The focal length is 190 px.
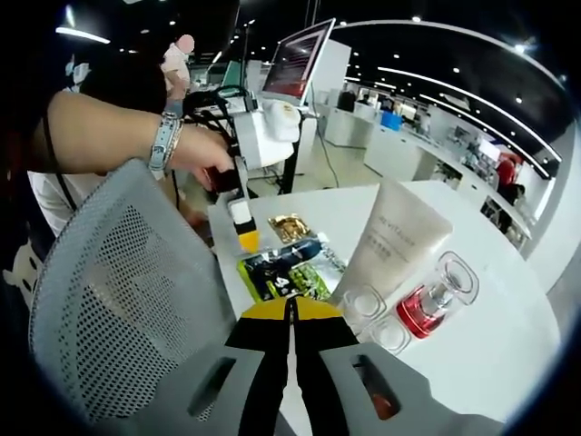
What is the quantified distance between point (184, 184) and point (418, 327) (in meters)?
2.01

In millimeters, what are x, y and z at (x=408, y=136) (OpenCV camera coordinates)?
(1793, -1209, 2405)

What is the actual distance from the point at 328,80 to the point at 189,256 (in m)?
4.44

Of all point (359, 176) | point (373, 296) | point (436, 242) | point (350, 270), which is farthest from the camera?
point (359, 176)

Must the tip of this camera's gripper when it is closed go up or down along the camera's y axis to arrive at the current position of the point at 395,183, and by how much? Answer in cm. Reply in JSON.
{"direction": "up", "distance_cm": 7.6}

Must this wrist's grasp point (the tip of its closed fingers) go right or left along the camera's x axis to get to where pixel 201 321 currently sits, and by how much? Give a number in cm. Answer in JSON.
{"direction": "left", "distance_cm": 11.3}

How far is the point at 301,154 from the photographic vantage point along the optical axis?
211.7 cm

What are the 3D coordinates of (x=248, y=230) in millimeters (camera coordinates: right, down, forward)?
(-56, 20, 241)

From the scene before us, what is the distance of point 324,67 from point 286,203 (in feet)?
13.96

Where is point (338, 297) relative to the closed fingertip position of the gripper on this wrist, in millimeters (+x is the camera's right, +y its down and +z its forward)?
(32, 23, 40)

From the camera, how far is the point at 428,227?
94 mm

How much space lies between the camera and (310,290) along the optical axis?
244 millimetres

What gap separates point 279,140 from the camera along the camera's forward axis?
19.8 cm

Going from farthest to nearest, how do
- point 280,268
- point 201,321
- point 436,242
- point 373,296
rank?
point 280,268 → point 201,321 → point 373,296 → point 436,242

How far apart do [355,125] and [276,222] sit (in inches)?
143.56

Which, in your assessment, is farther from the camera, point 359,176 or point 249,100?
point 359,176

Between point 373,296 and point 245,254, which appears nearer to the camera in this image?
point 373,296

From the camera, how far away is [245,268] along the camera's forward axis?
0.26 m

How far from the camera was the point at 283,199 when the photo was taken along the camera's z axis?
41.7 centimetres

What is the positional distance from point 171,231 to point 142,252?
0.176 ft

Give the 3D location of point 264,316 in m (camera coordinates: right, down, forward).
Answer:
(-0.014, 0.051, 0.086)

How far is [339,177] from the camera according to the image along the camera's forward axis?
2.41 meters

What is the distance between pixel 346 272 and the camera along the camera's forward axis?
159 mm

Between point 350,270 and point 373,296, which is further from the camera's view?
point 350,270

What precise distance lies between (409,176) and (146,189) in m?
3.00

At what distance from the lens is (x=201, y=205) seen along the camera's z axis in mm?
1478

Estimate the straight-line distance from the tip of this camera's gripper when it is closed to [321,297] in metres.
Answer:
0.13
